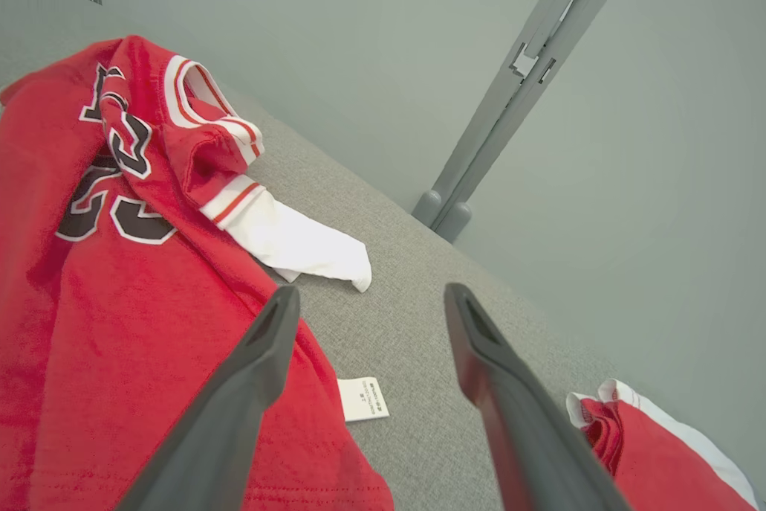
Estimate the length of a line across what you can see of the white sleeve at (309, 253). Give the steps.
Actual span ≈ 10.2 cm
Endpoints: (237, 213), (369, 286)
Span in pixels = √((369 − 237)² + (286 − 213)²) = 151 px
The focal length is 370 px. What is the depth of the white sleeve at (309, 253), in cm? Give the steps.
Distance = focal length × actual span ÷ span in pixels = 370 × 10.2 ÷ 151 = 25.0 cm
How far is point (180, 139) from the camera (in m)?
0.219
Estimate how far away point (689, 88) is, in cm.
42.4
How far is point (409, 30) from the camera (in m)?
0.549
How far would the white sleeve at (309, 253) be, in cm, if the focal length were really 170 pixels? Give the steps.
Distance = focal length × actual span ÷ span in pixels = 170 × 10.2 ÷ 151 = 11.5 cm
